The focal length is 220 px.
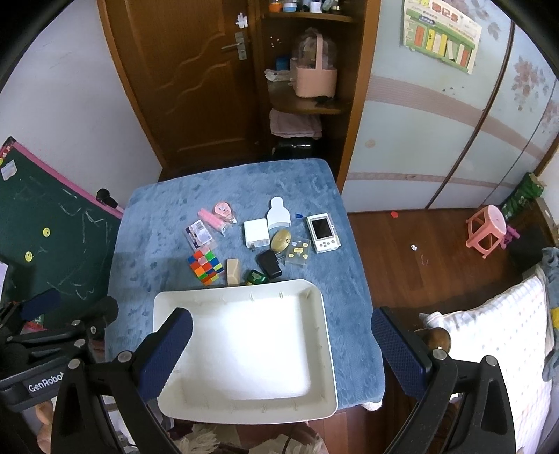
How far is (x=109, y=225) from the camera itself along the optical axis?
605mm

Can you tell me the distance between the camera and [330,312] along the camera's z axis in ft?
1.35

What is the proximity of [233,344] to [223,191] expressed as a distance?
0.39 m

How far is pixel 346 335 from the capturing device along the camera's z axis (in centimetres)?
38.8

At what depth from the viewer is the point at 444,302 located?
1015 mm

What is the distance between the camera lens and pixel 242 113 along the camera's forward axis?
3.950 feet

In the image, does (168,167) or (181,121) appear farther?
(168,167)

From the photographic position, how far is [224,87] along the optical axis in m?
1.01

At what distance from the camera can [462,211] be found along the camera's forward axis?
1.31 m

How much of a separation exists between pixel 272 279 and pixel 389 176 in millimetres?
937

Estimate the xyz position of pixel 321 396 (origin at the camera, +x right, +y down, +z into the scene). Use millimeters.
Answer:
(75, 283, 334)

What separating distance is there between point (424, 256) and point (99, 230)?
166.8cm

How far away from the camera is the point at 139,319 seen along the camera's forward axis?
41.0 centimetres

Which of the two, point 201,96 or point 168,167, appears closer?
point 201,96

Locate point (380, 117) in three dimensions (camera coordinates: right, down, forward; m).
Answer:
(0.397, -0.523, 0.690)

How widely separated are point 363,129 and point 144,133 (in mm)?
1414

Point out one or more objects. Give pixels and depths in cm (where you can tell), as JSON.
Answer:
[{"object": "pink basket", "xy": [316, 82], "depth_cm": 68.0}, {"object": "pink stool", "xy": [486, 231]}, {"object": "wooden floor", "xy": [419, 251], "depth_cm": 117.3}, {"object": "brown wooden door", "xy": [196, 80], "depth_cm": 93.0}]

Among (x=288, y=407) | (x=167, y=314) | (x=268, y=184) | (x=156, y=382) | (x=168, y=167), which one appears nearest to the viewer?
(x=156, y=382)
